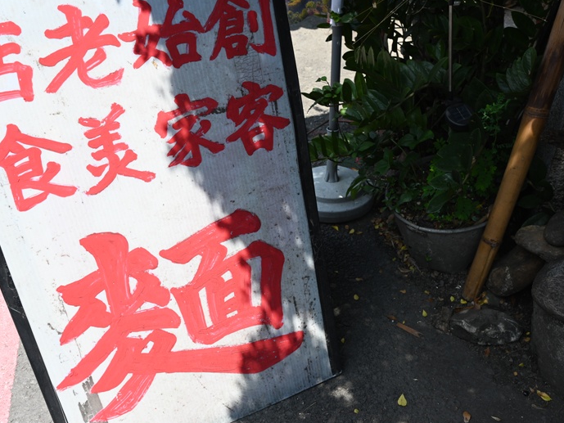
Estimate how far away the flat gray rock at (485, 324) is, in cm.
150.3
